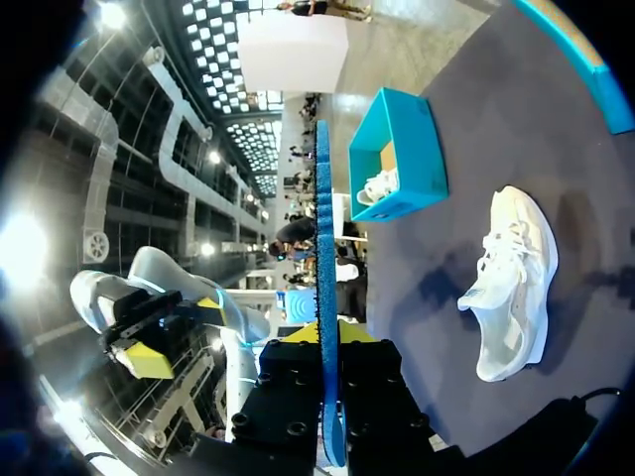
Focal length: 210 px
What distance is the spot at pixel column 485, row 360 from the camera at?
19.8 cm
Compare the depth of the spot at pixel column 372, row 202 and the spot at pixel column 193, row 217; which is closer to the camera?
the spot at pixel column 372, row 202
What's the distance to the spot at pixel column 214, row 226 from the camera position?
706.4 cm
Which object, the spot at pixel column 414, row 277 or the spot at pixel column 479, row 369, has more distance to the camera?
the spot at pixel column 414, row 277
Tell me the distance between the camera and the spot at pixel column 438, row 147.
42.5 cm
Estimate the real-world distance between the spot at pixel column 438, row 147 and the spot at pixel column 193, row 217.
736.7 cm
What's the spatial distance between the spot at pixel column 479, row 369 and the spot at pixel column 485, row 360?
1.9 cm
